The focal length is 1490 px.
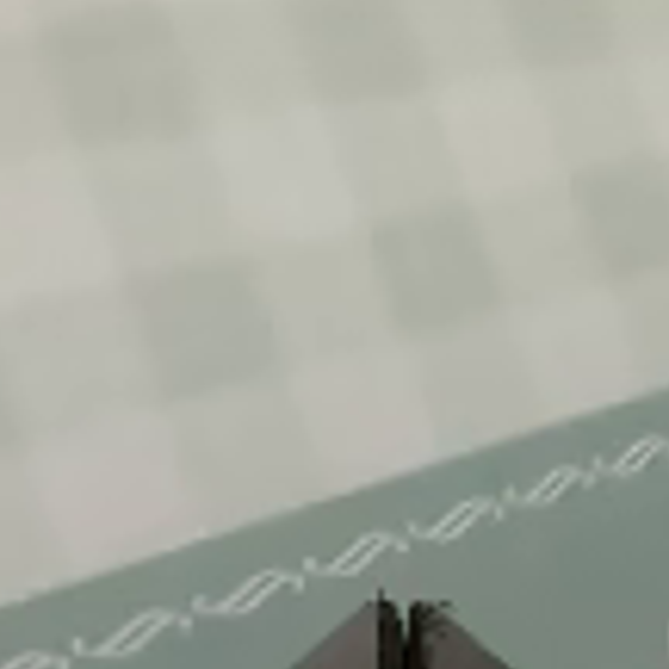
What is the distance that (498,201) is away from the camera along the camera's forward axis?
1.549 ft

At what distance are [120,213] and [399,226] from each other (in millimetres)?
86

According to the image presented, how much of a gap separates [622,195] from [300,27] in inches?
4.75

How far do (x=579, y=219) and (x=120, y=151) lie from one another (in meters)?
0.15

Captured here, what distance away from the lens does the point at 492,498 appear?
0.45 m

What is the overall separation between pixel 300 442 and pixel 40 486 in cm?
7.5

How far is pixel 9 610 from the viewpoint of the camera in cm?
38.2

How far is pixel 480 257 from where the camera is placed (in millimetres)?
465

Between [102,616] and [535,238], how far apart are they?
0.602 feet

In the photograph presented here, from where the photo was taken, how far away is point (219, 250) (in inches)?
16.92

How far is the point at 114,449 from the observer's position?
40.3 centimetres

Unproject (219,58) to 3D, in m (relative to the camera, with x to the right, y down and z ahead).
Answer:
(-0.033, -0.080, 0.442)

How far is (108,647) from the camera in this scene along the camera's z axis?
39.0 cm

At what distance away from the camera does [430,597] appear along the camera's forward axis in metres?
0.43

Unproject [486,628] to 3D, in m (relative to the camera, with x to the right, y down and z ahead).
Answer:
(0.045, 0.087, 0.434)

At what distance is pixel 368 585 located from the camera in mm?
423

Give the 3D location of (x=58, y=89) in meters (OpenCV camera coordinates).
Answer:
(-0.076, -0.067, 0.420)

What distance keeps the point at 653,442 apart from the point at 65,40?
0.716 ft
